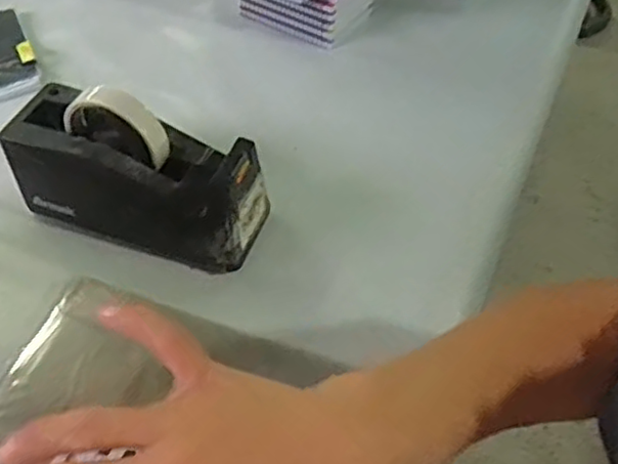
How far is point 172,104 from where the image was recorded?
0.671m

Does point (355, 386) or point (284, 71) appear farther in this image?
point (284, 71)

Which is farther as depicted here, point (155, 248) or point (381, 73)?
point (381, 73)

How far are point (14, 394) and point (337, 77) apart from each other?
42.9 centimetres

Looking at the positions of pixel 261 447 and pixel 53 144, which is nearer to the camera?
pixel 261 447

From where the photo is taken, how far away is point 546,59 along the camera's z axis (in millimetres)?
870

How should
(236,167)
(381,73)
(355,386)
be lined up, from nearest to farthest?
(355,386)
(236,167)
(381,73)

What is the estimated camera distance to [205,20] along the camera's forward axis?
772mm

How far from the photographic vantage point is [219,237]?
1.669 feet

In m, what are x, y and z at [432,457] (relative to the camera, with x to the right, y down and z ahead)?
(0.047, 0.086, 0.263)

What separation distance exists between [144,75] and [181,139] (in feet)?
0.681

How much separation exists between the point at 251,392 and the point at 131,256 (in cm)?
31.0

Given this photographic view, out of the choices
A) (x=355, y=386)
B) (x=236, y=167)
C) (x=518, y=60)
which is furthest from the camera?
(x=518, y=60)

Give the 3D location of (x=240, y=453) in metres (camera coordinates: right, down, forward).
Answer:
(-0.025, 0.081, 0.249)

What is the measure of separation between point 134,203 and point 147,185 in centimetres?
2.3

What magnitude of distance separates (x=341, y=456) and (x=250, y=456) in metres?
0.034

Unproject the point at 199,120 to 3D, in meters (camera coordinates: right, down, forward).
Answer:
(-0.108, -0.110, 0.651)

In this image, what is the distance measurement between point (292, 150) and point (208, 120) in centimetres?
9.1

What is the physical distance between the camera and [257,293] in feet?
1.716

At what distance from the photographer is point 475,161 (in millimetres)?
690

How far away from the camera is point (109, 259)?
0.547m

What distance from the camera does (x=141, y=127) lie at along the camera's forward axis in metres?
0.498

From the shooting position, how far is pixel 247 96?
2.207 ft
